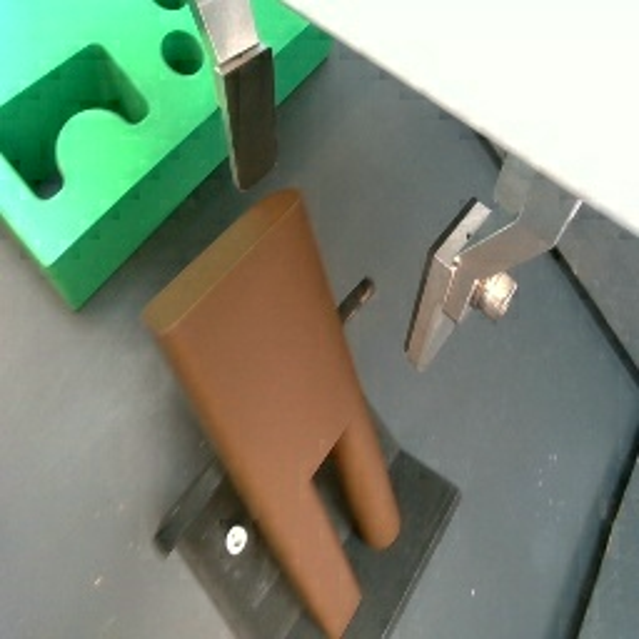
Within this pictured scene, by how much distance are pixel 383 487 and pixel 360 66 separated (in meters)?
0.246

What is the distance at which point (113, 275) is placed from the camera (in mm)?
217

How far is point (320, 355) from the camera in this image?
0.151 metres

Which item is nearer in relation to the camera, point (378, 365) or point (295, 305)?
point (295, 305)

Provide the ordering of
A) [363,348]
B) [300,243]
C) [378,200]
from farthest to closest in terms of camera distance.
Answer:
[378,200] → [363,348] → [300,243]

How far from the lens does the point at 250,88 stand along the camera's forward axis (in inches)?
5.62

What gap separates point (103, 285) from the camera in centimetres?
21.4

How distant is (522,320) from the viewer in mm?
309

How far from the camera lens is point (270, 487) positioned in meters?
0.144

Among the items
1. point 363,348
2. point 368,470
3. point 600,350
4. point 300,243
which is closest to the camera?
point 300,243

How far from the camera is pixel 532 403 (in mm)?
294

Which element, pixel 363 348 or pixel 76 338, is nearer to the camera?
pixel 76 338

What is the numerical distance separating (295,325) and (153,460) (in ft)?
0.373

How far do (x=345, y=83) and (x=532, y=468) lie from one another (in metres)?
0.258

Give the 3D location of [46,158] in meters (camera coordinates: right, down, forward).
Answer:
(-0.142, -0.065, 0.206)

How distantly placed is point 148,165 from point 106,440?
106 millimetres

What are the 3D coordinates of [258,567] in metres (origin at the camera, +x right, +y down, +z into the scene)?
(-0.028, 0.097, 0.202)

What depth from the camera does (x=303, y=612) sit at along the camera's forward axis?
0.203m

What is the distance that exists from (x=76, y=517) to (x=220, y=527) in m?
0.069

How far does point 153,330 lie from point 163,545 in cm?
6.0

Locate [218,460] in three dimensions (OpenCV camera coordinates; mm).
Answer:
(-38, 43, 158)

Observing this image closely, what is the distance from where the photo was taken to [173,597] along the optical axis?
19.3cm

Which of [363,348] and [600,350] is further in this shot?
[600,350]
